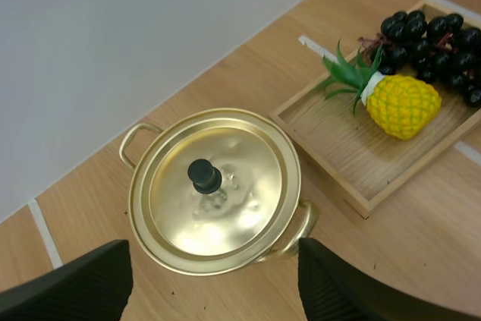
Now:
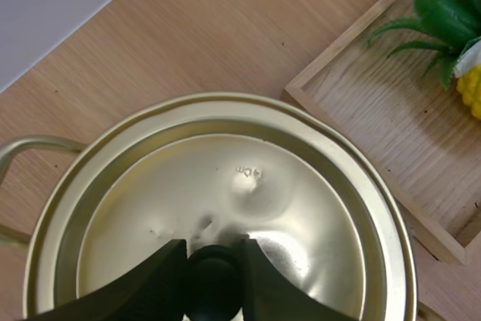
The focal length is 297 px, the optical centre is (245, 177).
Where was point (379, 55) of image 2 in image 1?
[330, 99]
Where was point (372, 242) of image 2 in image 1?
[285, 170]
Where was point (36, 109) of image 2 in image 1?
[147, 131]
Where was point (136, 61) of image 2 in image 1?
[199, 108]
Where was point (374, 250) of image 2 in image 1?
[285, 173]
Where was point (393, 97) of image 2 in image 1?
[337, 121]
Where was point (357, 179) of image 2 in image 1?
[280, 142]
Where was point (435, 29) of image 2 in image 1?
[343, 80]
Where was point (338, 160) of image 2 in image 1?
[272, 134]
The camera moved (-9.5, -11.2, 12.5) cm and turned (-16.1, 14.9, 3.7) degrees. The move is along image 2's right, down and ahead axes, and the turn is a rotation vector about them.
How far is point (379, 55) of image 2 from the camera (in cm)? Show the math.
Same point in image 1: (330, 99)
Lens distortion: small
With the camera's turn undone = (330, 99) rotated by (16.1, -14.9, -3.7) degrees = (247, 1)
Shift in x = 247 - 379 = -132 px
Pixels from centre = 247 - 245 = 2 px
Depth = (focal length * move right - pixels from centre * move ahead) / shift = (297 * (-9.5) - 2 * 12.5) / (-132) = (-2821.5 - 25) / (-132) = -2846.5 / (-132) = 21.6 cm
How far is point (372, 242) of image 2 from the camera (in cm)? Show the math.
Same point in image 1: (285, 170)
Lens distortion: small
With the camera's turn undone = (285, 170) rotated by (16.1, -14.9, -3.7) degrees = (204, 83)
Shift in x = 204 - 372 = -168 px
Pixels from centre = 204 - 245 = -41 px
Depth = (focal length * move right - pixels from centre * move ahead) / shift = (297 * (-9.5) - (-41) * 12.5) / (-168) = (-2821.5 - (-512.5)) / (-168) = -2309 / (-168) = 13.7 cm
